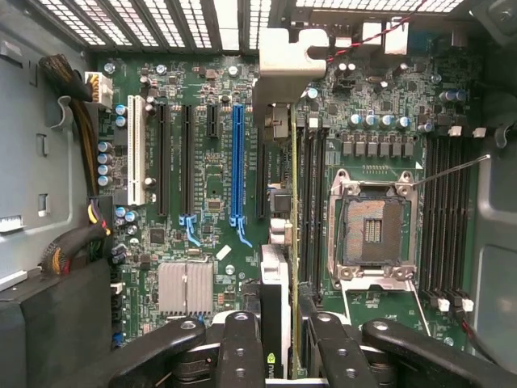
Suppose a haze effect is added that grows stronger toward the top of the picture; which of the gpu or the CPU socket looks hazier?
the gpu
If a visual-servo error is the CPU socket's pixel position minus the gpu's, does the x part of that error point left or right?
right
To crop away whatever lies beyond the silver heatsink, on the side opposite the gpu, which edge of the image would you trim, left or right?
left
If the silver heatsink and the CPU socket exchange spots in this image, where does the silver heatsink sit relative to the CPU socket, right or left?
right
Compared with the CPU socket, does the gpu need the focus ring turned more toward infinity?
no
